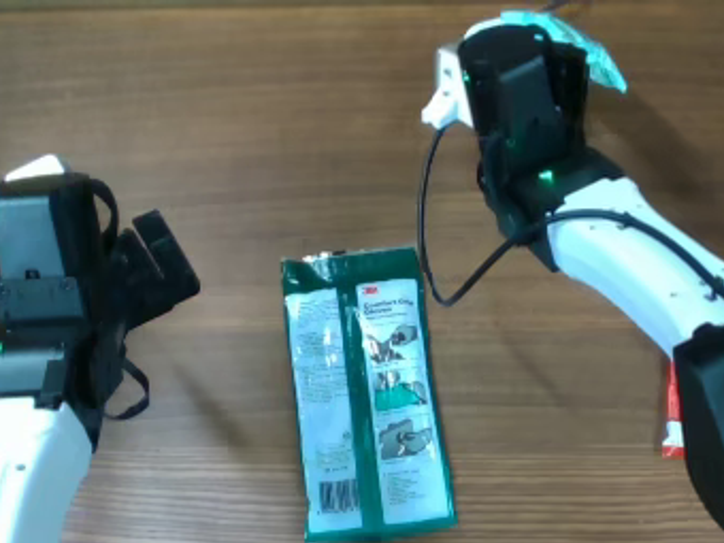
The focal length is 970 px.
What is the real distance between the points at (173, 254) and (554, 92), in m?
0.330
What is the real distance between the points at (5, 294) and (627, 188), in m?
0.397
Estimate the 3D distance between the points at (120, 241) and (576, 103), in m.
0.382
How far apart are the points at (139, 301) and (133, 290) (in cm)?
0.9
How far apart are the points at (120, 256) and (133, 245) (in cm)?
1.2
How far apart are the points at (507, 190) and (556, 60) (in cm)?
14.9
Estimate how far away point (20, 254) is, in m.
0.560
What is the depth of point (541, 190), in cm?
67.5
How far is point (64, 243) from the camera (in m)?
0.573
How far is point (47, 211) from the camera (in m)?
0.551
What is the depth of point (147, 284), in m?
0.702
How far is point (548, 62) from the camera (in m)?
0.785
